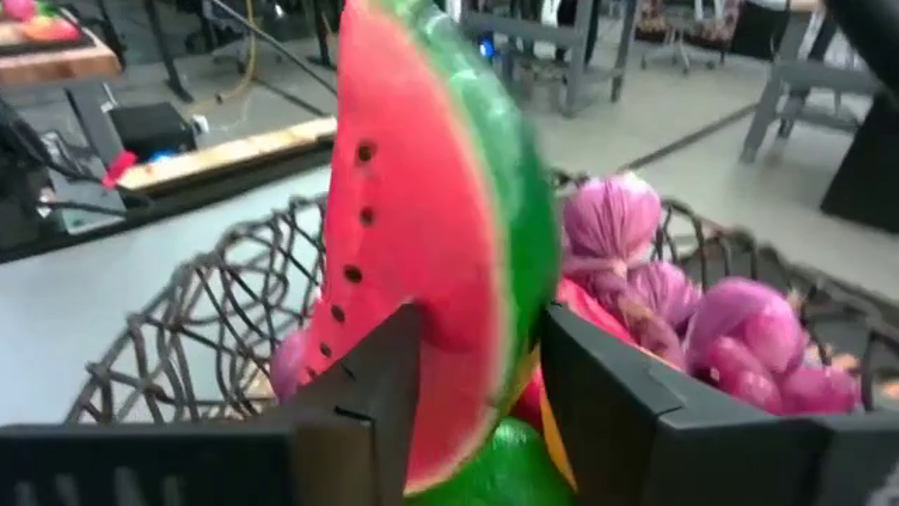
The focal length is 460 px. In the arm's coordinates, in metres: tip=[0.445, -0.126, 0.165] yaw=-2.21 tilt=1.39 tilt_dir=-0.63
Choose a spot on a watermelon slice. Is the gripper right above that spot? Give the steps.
Watermelon slice: pixel (422, 267)
Going straight down, the gripper lands at: (490, 327)
Gap right in the image: about -0.016 m
Gap up in the image: about -0.004 m
Image right, in the arm's axes = (cos(yaw), sin(yaw)) = (cos(-2.21), sin(-2.21)) = (-0.597, -0.803)
Image up, in the arm's axes = (-sin(yaw), cos(yaw)) = (0.803, -0.597)
Move = gap right * image right + gap up * image up = -0.016 * (-0.597, -0.803) + (-0.004) * (0.803, -0.597) = (0.006, 0.015) m
Goal = tip + move = (0.445, -0.126) + (0.006, 0.015) = (0.451, -0.111) m
Distance to move = sqrt(0.006^2 + 0.015^2) = 0.016 m
Lined up (within 0.02 m)? 0.016 < 0.02, so yes
